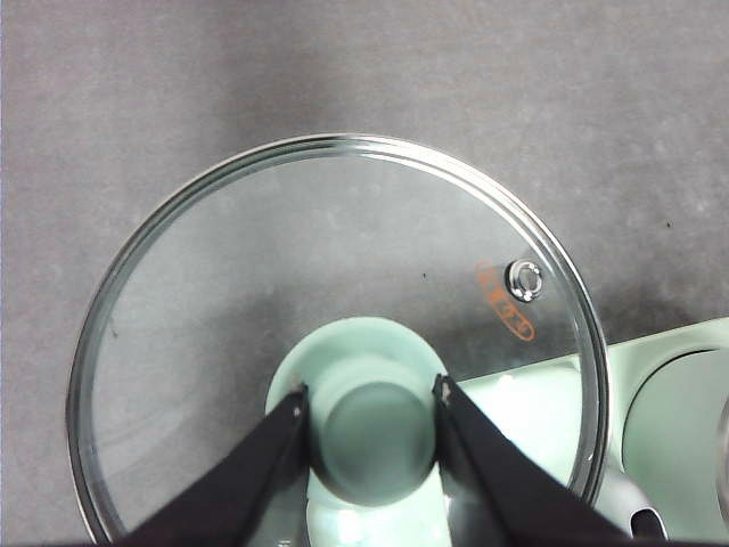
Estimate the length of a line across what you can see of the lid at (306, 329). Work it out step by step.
Physical size ≈ 15.0 cm
Opposite edges: (77, 348), (590, 306)
Apparent size = √((590 - 77)² + (348 - 306)²) = 515 px
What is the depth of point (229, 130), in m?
0.413
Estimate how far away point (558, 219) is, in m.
0.437
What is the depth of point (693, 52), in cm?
49.4
